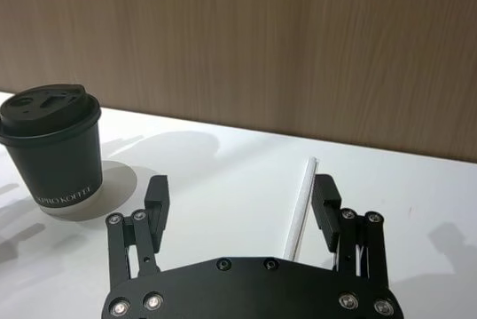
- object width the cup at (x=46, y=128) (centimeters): 7.7
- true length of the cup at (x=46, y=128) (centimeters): 11.8
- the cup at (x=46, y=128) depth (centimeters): 27.5
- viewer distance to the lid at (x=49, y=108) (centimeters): 28.4
